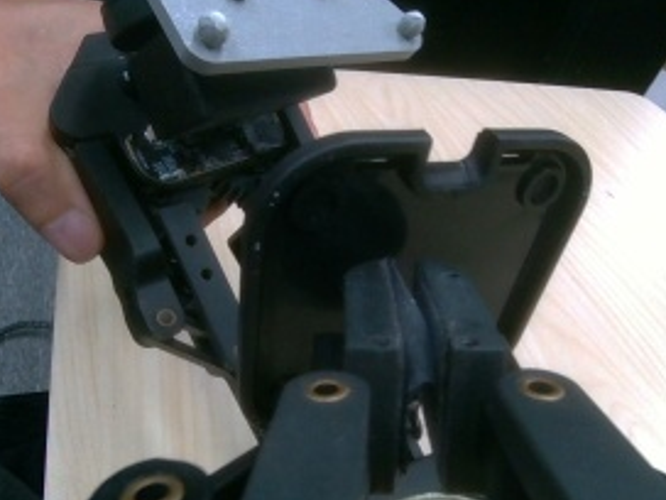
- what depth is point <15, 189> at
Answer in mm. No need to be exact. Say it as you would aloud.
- one hundred thirty-four millimetres
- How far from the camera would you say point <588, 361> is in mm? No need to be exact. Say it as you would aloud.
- two hundred eighty-three millimetres
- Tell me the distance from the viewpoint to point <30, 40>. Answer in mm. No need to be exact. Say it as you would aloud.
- one hundred fifty-two millimetres
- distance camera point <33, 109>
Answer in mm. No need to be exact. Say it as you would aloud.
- one hundred forty-two millimetres
